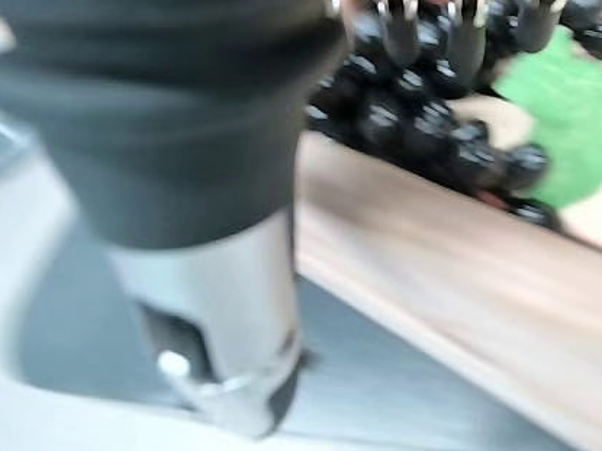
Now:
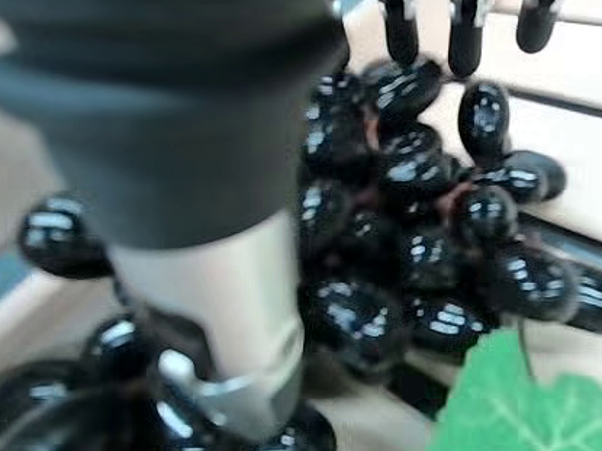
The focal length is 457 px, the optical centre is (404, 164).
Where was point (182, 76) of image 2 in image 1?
on the gripper
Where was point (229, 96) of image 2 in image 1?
on the gripper
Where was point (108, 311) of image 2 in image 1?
hidden
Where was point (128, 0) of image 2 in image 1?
on the gripper
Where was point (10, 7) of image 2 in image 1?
on the gripper
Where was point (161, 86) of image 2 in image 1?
on the gripper
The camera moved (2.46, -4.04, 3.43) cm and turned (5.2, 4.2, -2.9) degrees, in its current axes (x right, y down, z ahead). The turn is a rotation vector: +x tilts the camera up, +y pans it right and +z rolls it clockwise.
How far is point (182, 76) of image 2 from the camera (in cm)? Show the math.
Match in image 1: it moves with the camera, so can't triangulate
Estimated depth ≈ 5.2 cm
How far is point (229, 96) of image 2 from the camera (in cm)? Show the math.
Match in image 1: it moves with the camera, so can't triangulate
Estimated depth ≈ 5.6 cm
